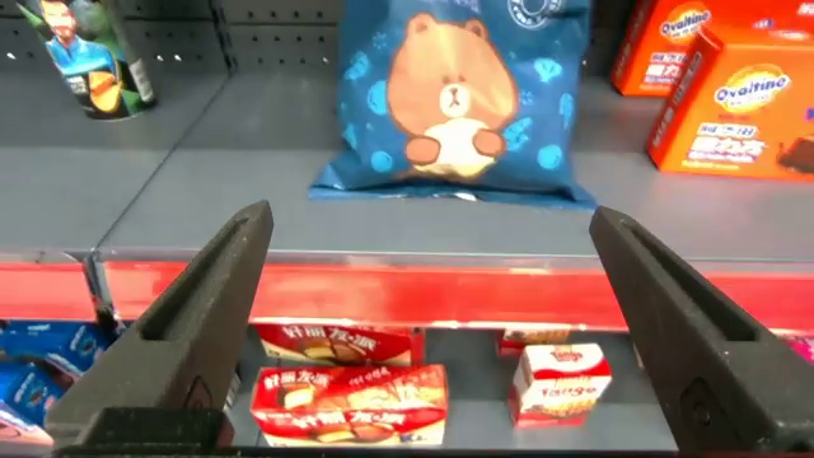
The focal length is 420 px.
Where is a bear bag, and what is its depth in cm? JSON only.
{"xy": [459, 68], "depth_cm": 24.9}
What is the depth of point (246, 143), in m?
0.37
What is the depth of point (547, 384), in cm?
50.0
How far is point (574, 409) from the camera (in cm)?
54.2
